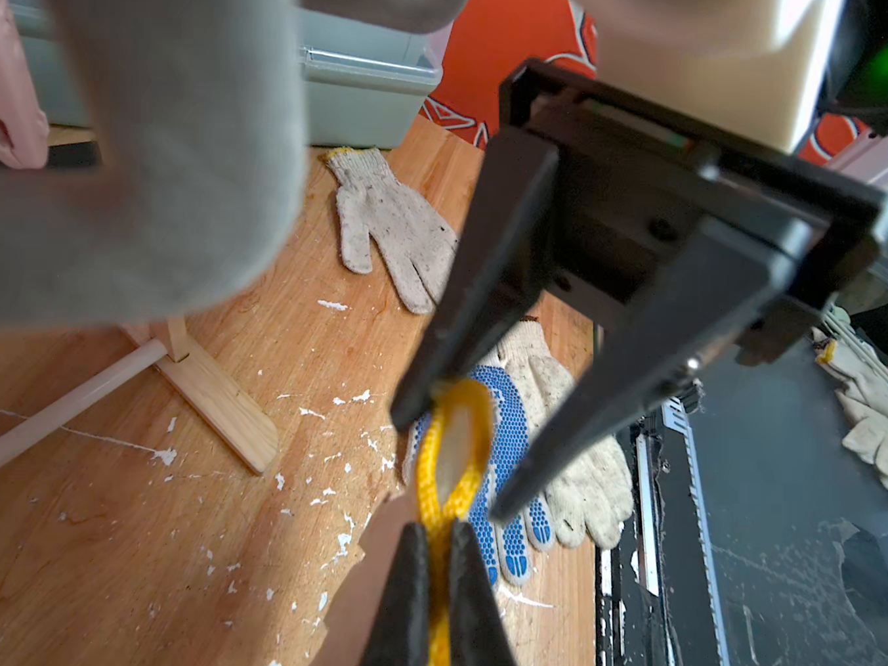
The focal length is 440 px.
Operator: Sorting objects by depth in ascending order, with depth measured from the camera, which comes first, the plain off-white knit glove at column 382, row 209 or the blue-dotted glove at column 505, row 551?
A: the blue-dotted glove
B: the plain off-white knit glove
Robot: A
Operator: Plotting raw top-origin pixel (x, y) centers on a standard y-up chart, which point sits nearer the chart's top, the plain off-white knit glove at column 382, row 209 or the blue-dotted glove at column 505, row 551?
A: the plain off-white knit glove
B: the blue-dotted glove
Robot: B
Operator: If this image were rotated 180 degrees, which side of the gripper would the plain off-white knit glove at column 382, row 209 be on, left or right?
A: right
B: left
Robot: A
